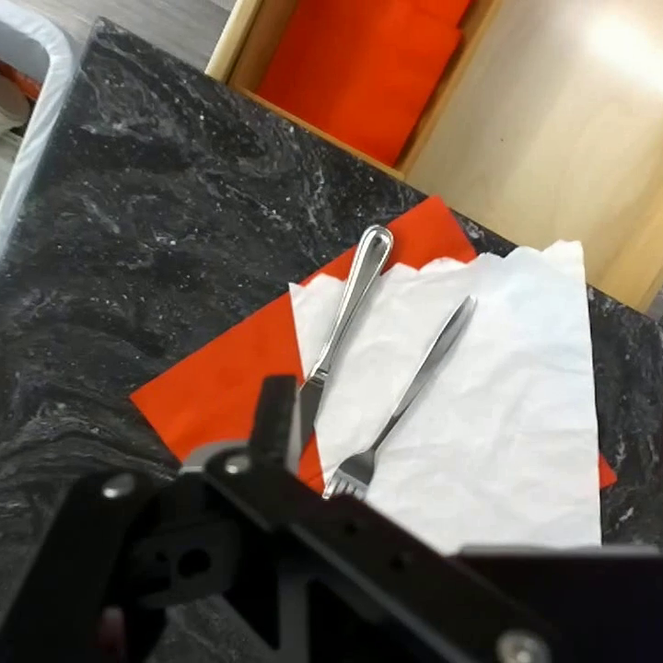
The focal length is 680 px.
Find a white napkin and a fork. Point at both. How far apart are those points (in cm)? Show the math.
White napkin: pixel (485, 480), depth ≈ 48.2 cm
Fork: pixel (354, 472), depth ≈ 47.5 cm
Gap across the image ≈ 9.4 cm
Depth gap = 48.2 − 47.5 = 0.7 cm
Total distance = √(gap across the image² + depth gap²) = √(9.4² + 0.7²) = 9.4 cm
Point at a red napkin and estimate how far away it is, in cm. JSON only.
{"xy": [194, 403], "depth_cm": 46.9}
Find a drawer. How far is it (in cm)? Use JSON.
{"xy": [604, 102], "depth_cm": 56.8}
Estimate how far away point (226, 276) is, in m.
0.449
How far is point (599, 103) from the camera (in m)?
0.568
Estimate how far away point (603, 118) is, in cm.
57.1
